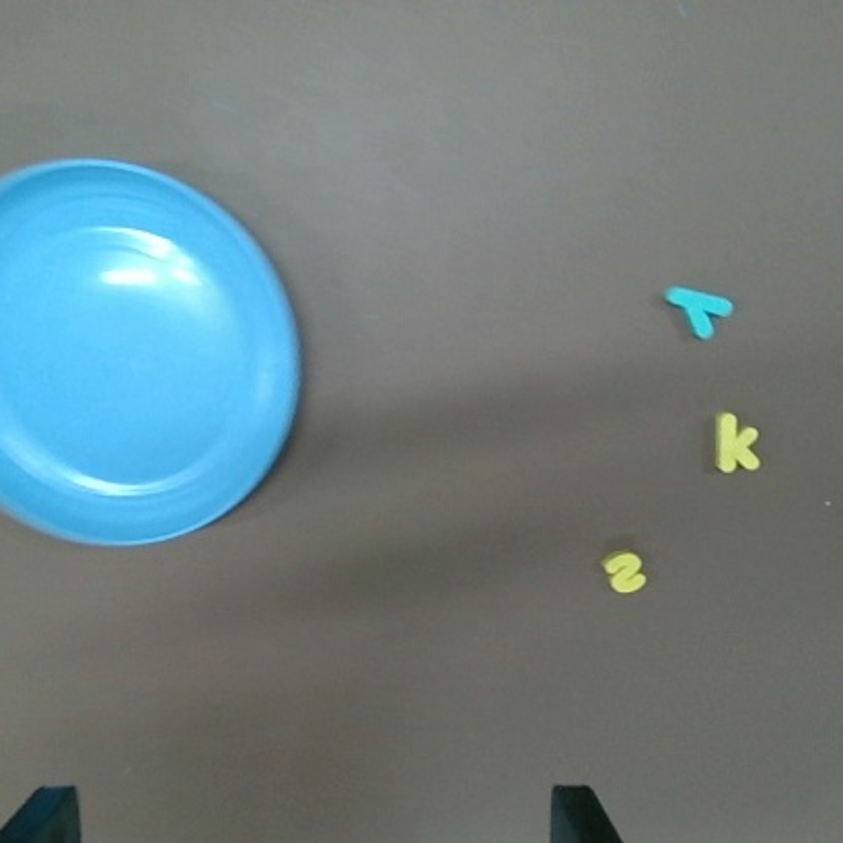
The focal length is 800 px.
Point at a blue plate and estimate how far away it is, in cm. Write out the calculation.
Pixel: (103, 340)
Edge pixels: (103, 161), (103, 543)
Apparent span = 543 - 161 = 382 px
Real span ≈ 20.0 cm
Depth = focal length × real span / apparent span = 800 × 20.0 / 382 = 41.9 cm
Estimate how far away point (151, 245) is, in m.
0.412
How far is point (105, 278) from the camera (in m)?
0.418
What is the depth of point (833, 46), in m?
0.394
